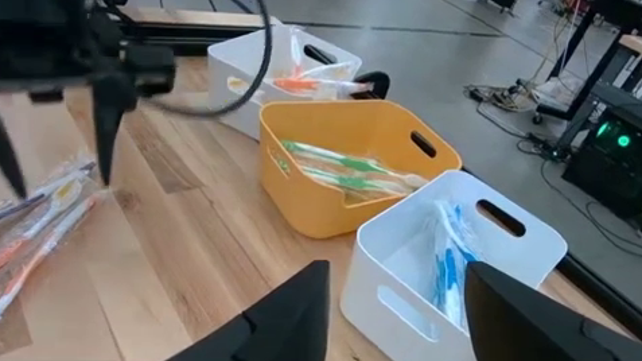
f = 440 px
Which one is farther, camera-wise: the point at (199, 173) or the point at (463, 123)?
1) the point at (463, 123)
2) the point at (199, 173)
1) the point at (463, 123)
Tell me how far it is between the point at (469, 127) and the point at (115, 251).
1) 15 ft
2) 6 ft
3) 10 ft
3) 10 ft
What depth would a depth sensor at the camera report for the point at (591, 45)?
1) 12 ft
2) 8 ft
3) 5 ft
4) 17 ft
1) 12 ft
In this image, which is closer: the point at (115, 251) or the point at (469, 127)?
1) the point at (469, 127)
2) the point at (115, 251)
2) the point at (115, 251)
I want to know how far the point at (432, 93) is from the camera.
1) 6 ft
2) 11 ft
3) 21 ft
2) 11 ft
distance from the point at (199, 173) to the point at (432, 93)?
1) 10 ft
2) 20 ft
1) 10 ft
